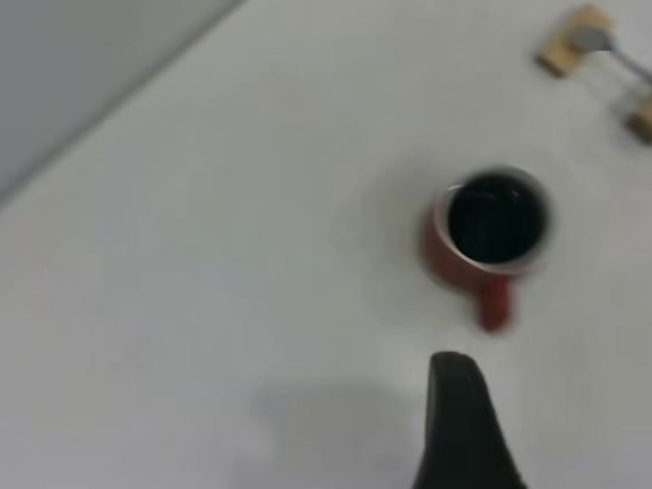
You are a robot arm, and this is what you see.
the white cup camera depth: White cup not found
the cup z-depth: 525 millimeters
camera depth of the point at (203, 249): 577 millimeters
